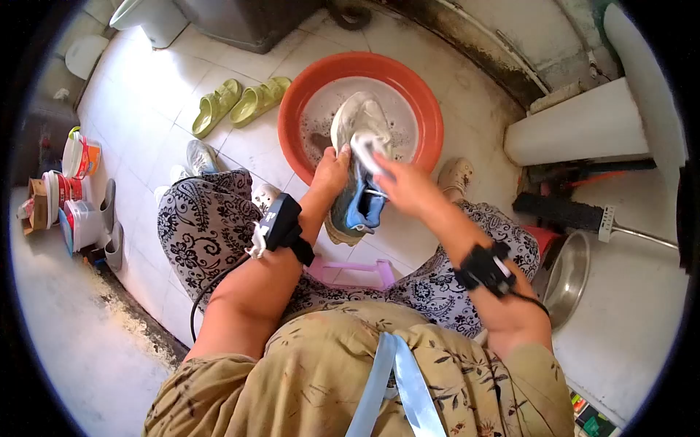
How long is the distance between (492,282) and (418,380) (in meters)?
0.129

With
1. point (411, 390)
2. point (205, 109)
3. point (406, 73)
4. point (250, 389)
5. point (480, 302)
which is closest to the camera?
point (250, 389)

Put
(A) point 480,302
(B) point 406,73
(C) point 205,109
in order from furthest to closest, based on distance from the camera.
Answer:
1. (C) point 205,109
2. (B) point 406,73
3. (A) point 480,302

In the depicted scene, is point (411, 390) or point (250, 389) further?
point (411, 390)

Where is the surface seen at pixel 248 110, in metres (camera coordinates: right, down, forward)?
(-0.366, -0.372, 0.654)

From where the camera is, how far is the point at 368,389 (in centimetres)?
14.3

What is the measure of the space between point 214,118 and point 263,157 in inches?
9.71

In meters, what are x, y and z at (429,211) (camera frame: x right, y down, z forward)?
(0.099, -0.009, 0.282)

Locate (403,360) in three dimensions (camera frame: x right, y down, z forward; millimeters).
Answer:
(47, 135, 177)

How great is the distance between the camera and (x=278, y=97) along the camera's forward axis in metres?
0.649

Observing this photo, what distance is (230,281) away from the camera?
0.230 m

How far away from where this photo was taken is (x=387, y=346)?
7.65 inches

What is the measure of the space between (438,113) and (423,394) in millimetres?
668

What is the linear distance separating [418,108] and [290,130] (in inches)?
15.53

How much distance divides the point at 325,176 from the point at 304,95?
15.10 inches

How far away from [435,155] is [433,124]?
3.99 inches

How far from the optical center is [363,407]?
127 mm

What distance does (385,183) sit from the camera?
1.095 feet

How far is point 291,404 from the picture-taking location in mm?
116

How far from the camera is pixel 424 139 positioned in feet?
2.097

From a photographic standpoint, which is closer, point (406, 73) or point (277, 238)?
point (277, 238)

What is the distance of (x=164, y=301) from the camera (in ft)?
2.084

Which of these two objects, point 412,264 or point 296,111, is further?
point 412,264
